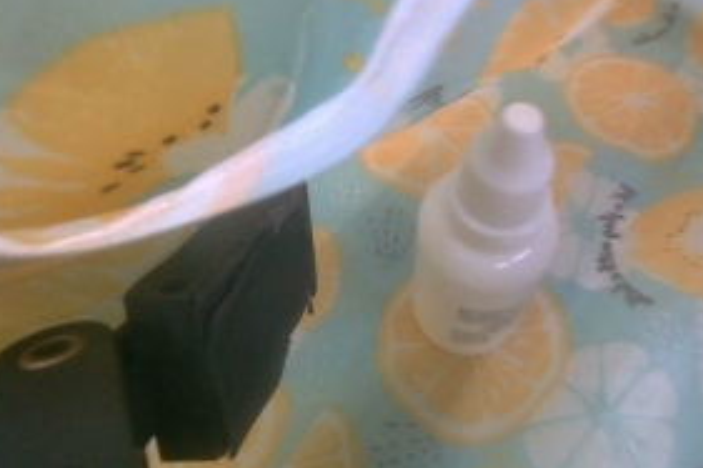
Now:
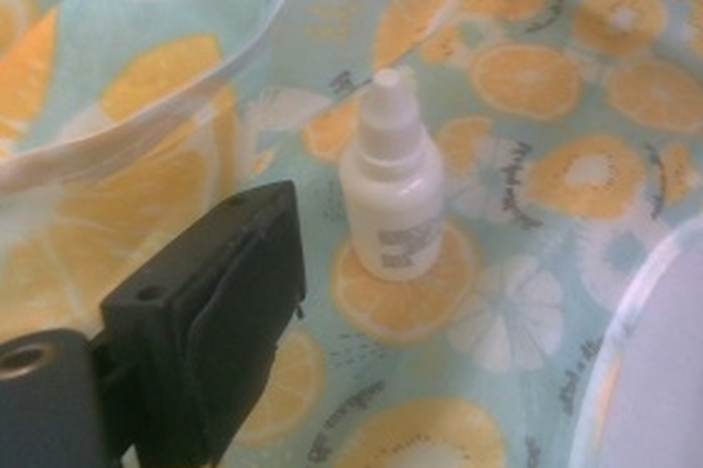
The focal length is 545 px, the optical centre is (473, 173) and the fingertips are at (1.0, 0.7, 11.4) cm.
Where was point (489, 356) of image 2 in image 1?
out of view
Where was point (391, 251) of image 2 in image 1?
[468, 328]
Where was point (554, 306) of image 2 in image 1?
[665, 422]
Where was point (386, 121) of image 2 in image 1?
[505, 180]
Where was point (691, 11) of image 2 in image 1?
out of view
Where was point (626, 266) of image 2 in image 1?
out of view
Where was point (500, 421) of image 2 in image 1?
out of view
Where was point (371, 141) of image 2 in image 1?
[476, 198]
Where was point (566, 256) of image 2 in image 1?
[684, 352]
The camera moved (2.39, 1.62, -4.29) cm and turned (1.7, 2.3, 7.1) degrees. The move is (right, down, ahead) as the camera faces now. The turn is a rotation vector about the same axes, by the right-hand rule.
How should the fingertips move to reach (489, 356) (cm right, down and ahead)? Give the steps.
In image 1: out of view, so can't triangulate
Depth by eye ≈ 16.6 cm
Right of the camera = (x - centre x) · depth / focal length = (489 - 473) · 16.6 / 545 = 0.5 cm
Down from the camera = (y - centre y) · depth / focal length = (356 - 173) · 16.6 / 545 = 5.6 cm
From the fingertips = (right, down, depth) - fingertips = (0.5, 5.6, 16.6) - (1.0, 0.7, 11.4) = (-0.5, 4.9, 5.2) cm
Between the fingers? no
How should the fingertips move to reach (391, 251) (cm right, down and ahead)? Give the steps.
In image 1: (468, 328)
Lens distortion: small
Without the rotation = (468, 328) rotated by (-1.7, -2.3, -7.1) degrees = (466, 346)
Parallax in y = 346 - 251 = 95 px
Pixels from centre = 346 - 173 = 173 px
Depth = (focal length · move down - pixels from centre · move ahead) / parallax = (545 · 1.62 - 173 · (-4.29)) / 95 = (882.9 - (-742.17)) / 95 = 1625.07 / 95 = 17.1 cm
Right of the camera = (x - centre x) · depth / focal length = (391 - 473) · 17.1 / 545 = -2.6 cm
Down from the camera = (y - centre y) · depth / focal length = (251 - 173) · 17.1 / 545 = 2.4 cm
From the fingertips = (right, down, depth) - fingertips = (-2.6, 2.4, 17.1) - (1.0, 0.7, 11.4) = (-3.6, 1.7, 5.7) cm
Between the fingers? no
